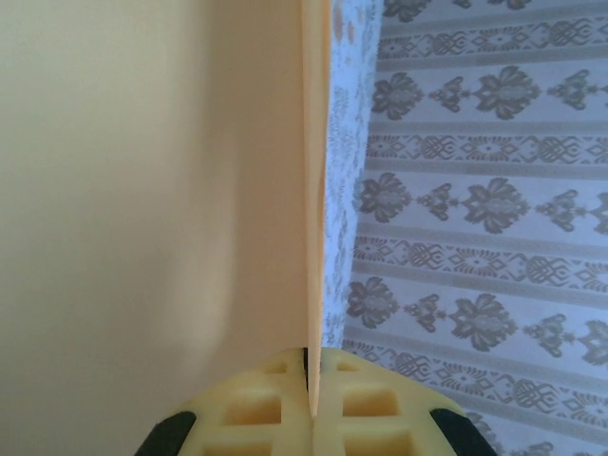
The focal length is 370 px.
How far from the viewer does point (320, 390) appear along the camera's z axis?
0.069 metres

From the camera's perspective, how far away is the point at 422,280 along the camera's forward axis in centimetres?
47.3

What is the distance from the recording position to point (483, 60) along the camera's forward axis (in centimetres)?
47.0

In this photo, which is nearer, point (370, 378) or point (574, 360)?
point (370, 378)

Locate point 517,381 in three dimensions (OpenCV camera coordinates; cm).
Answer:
(24.3, 17.7, 42.3)

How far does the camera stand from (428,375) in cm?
46.0

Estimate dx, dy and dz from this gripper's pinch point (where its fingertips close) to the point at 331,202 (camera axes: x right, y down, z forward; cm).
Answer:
(2.3, -6.1, 28.5)

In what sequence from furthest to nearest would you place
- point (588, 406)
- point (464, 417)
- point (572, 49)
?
point (572, 49) > point (588, 406) > point (464, 417)

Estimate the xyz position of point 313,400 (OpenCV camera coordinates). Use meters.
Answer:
(0.001, 0.030, 0.065)

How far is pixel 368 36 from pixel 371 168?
0.540 feet

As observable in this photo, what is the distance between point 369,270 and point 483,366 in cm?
17.7

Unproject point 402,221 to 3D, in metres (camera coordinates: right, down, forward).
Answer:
(0.126, -0.008, 0.490)

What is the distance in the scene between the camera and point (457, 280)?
1.501ft

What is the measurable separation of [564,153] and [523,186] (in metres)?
0.057

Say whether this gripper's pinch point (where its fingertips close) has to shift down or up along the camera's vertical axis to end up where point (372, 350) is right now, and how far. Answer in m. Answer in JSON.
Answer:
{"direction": "down", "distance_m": 0.126}

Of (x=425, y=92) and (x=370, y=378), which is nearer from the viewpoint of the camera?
(x=370, y=378)

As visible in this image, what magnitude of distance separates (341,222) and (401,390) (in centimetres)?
35.1

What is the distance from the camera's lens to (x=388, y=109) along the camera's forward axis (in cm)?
51.2

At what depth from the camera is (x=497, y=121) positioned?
18.00 inches

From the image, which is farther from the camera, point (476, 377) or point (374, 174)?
point (374, 174)

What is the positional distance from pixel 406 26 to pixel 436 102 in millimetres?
123

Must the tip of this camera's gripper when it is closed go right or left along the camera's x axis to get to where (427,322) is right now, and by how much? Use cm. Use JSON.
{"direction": "right", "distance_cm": 15.2}

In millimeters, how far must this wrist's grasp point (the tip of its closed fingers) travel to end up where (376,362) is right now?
427

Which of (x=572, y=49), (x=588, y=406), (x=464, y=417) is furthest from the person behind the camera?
(x=572, y=49)

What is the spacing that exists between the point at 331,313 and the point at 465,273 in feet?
0.582

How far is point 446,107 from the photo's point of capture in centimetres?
48.2

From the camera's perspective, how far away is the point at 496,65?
1.522 ft
